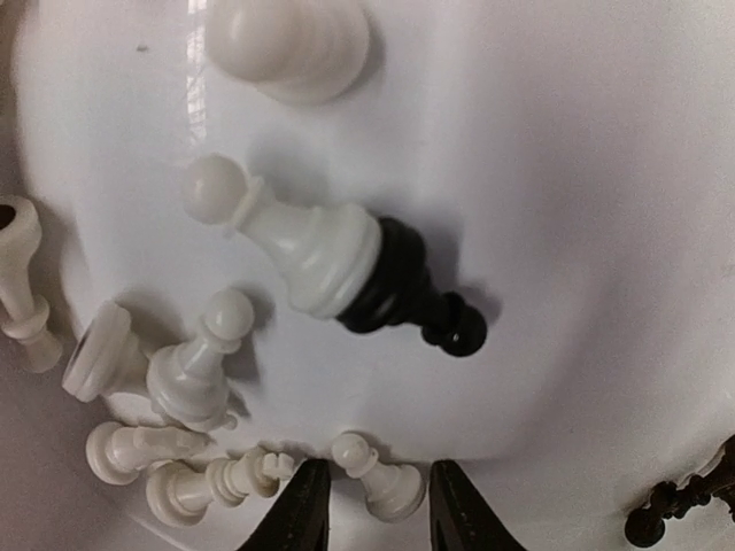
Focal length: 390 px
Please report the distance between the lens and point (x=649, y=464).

The distance between the lens and point (x=649, y=464) is 4 inches.

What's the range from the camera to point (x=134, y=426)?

The distance from the camera to point (x=134, y=426) is 3 inches.

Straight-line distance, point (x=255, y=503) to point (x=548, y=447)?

The Euclidean distance from point (x=255, y=503) to point (x=548, y=447) measures 3 inches.

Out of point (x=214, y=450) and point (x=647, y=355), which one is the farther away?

Of the two, point (x=214, y=450) and point (x=647, y=355), the farther is point (x=214, y=450).

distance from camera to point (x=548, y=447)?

The estimated depth of point (x=548, y=447) from the camera is 3 inches.

